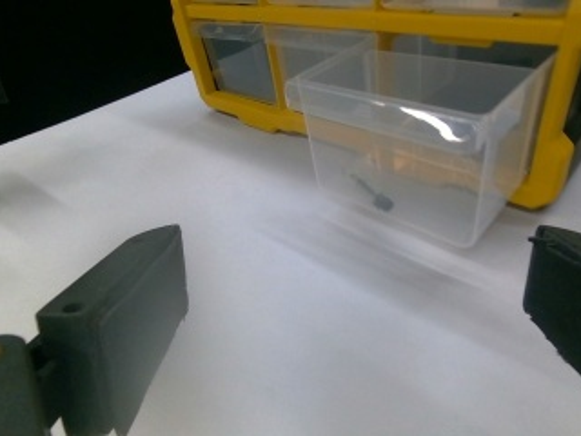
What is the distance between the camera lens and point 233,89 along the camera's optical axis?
449 mm

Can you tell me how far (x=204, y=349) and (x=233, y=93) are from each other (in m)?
0.317

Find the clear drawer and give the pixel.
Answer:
[420,137]

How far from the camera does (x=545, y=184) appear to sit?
231 mm

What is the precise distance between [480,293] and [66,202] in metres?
0.350

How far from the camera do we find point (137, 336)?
73 millimetres

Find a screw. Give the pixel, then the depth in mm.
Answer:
(374, 193), 236 mm

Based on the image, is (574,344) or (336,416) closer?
(574,344)

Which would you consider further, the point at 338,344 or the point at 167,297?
the point at 338,344

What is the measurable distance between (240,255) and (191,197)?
0.095 metres

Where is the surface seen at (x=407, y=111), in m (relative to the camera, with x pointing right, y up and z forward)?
(0.054, 0.049, 0.177)

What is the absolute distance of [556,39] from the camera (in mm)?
190

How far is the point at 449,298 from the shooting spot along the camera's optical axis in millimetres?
213

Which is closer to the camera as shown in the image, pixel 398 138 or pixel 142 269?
pixel 142 269

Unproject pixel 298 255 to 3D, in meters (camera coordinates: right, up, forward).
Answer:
(0.006, -0.025, 0.262)

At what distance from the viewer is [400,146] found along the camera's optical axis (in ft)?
0.659

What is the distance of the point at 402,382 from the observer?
18.2 centimetres

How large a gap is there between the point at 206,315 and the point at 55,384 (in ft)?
0.582

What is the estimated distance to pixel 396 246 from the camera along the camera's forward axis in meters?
0.253
